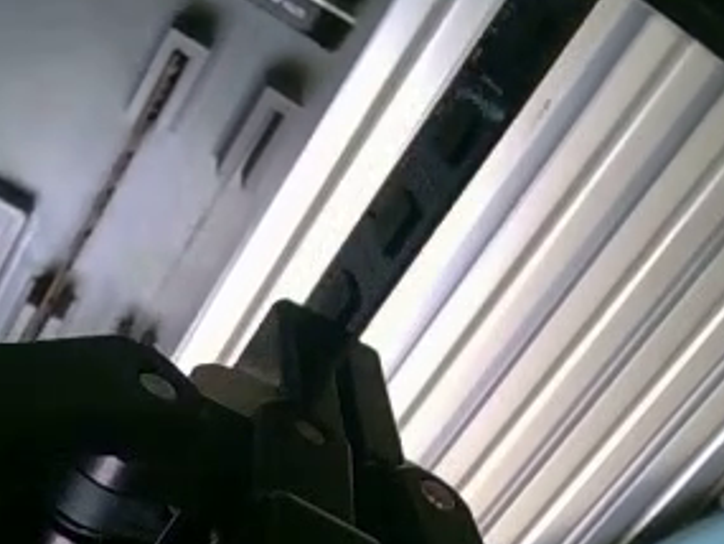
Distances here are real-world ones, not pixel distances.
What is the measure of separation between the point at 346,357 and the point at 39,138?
9.52 inches

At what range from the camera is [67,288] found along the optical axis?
0.374 metres

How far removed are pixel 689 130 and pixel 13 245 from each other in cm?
25.0

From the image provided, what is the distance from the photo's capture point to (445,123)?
0.515ft

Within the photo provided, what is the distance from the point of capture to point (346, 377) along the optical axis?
144 mm

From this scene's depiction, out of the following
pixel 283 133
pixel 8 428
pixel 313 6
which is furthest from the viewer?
pixel 283 133

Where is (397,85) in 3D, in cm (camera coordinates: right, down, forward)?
(1.2, -6.5, 36.8)

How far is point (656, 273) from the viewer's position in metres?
0.403

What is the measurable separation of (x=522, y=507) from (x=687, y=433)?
0.075 m

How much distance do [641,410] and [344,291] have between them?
29.7 cm

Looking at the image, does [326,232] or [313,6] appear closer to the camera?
[313,6]

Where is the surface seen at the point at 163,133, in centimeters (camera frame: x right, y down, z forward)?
(-7.0, -4.8, 35.8)

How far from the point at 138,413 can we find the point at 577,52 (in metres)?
0.300

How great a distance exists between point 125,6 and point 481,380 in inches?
7.77

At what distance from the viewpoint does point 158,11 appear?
0.343 m

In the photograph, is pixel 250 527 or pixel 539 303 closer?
pixel 250 527

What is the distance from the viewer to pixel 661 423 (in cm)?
42.8

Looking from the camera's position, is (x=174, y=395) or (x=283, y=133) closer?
(x=174, y=395)

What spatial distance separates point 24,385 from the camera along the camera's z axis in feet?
0.314

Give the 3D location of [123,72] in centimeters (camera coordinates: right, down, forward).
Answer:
(-8.2, -6.8, 34.9)

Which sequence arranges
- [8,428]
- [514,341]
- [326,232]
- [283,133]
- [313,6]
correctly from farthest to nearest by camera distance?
[514,341] → [326,232] → [283,133] → [313,6] → [8,428]

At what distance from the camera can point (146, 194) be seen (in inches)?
14.38

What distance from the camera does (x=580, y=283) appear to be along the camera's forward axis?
40.1 centimetres
